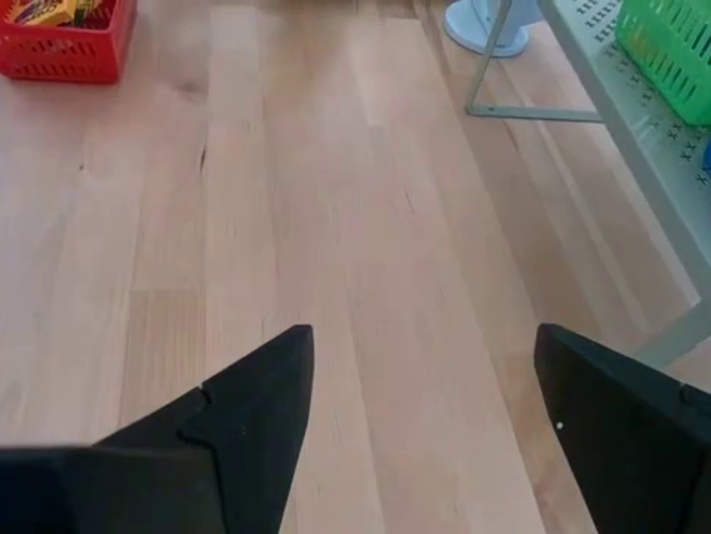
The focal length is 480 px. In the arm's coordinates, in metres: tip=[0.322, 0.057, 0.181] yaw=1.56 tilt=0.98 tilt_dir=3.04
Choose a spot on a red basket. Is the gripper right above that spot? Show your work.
Red basket: pixel (34, 52)
Going straight down, the gripper lands at: (352, 499)
Error right in the picture ≈ -0.274 m
Error up in the picture ≈ 0.309 m
Picture right, in the arm's axes = (cos(yaw), sin(yaw)) = (cos(1.56), sin(1.56)) = (0.011, 1.000)
Picture up, in the arm's axes = (-sin(yaw), cos(yaw)) = (-1.000, 0.011)
Move = error right × picture right + error up × picture up = -0.274 × (0.011, 1.000) + 0.309 × (-1.000, 0.011) = (-0.312, -0.271) m
Target = tip + move = (0.322, 0.057) + (-0.312, -0.271) = (0.010, -0.214) m
Distance to move = √((-0.312)² + (-0.271)²) = 0.413 m
Lined up (within 0.02 m)? 0.413 ≥ 0.02, so no
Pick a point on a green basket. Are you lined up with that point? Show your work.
Green basket: pixel (689, 39)
Going straight down, the gripper lands at: (352, 499)
Error right in the picture ≈ 0.152 m
Error up in the picture ≈ 0.195 m
Picture right, in the arm's axes = (cos(yaw), sin(yaw)) = (cos(1.56), sin(1.56)) = (0.011, 1.000)
Picture up, in the arm's axes = (-sin(yaw), cos(yaw)) = (-1.000, 0.011)
Move = error right × picture right + error up × picture up = 0.152 × (0.011, 1.000) + 0.195 × (-1.000, 0.011) = (-0.193, 0.154) m
Target = tip + move = (0.322, 0.057) + (-0.193, 0.154) = (0.129, 0.211) m
Distance to move = √((-0.193)² + 0.154²) = 0.247 m
Lined up (within 0.02 m)? 0.247 ≥ 0.02, so no
